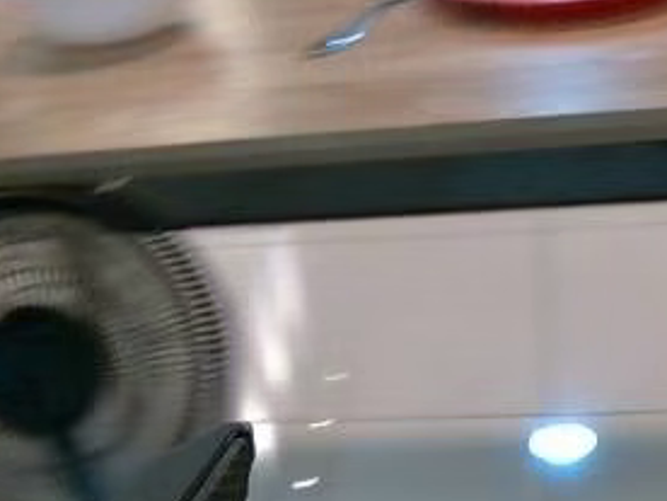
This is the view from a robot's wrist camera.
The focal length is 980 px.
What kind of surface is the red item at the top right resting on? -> It is resting on a light brown surface with a wood-grain look.
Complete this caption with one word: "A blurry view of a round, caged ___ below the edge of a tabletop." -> Fan
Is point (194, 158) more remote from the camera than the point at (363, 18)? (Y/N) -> N
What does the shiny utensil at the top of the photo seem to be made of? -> Shiny metal
